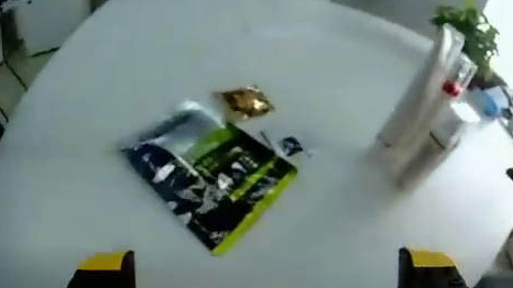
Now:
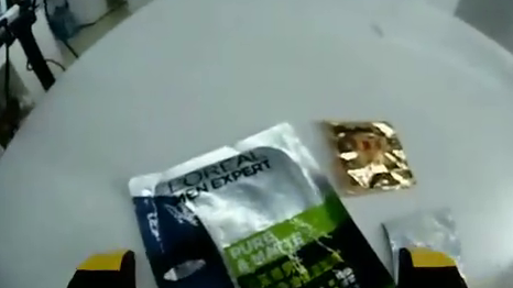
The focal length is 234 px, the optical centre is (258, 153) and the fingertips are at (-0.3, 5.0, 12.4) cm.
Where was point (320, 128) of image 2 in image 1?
[214, 94]
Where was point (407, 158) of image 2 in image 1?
[270, 100]
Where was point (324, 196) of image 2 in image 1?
[225, 124]
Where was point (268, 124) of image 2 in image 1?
[184, 99]
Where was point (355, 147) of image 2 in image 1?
[235, 100]
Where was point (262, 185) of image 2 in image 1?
[190, 126]
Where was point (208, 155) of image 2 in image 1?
[156, 120]
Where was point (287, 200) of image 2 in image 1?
[206, 129]
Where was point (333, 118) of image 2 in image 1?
[219, 89]
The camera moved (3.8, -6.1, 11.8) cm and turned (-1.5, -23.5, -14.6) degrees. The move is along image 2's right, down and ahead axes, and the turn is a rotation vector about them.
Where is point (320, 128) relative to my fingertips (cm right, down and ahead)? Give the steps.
Match in image 1: (214, 94)
Lens distortion: small
With the camera's turn undone = (214, 94) rotated by (1.5, 23.5, 14.6) degrees = (328, 89)
Shift in y = 89 - 128 = -39 px
Pixels from centre = 89 - 153 = -64 px
Depth = (focal length × move down - pixels from centre × move ahead) / shift = (234 × (-6.1) - (-64) × 11.8) / (-39) = (-1427.4 - (-755.2)) / (-39) = -672.2 / (-39) = 17.2 cm
Right of the camera = (x - centre x) × depth / focal length = (320 - 258) × 17.2 / 234 = 4.6 cm
Down from the camera = (y - centre y) × depth / focal length = (128 - 153) × 17.2 / 234 = -1.8 cm
From the fingertips = (right, down, depth) - fingertips = (4.6, -1.8, 17.2) - (-0.3, 5.0, 12.4) = (4.9, -6.8, 4.8) cm
Between the fingers? no
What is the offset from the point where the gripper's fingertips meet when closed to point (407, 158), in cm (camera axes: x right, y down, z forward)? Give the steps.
Match in image 1: (270, 100)
Lens distortion: noticeable, but triangulation still works here
With the camera's turn undone = (270, 100) rotated by (1.5, 23.5, 14.6) degrees = (390, 105)
Shift in y = 105 - 158 = -53 px
Pixels from centre = 105 - 153 = -48 px
Depth = (focal length × move down - pixels from centre × move ahead) / shift = (234 × (-6.1) - (-48) × 11.8) / (-53) = (-1427.4 - (-566.4)) / (-53) = -861 / (-53) = 16.2 cm
Right of the camera ≈ 12.1 cm
Down from the camera ≈ 0.5 cm
From the fingertips = (right, down, depth) - fingertips = (12.1, 0.5, 16.2) - (-0.3, 5.0, 12.4) = (12.4, -4.5, 3.8) cm
Between the fingers? no
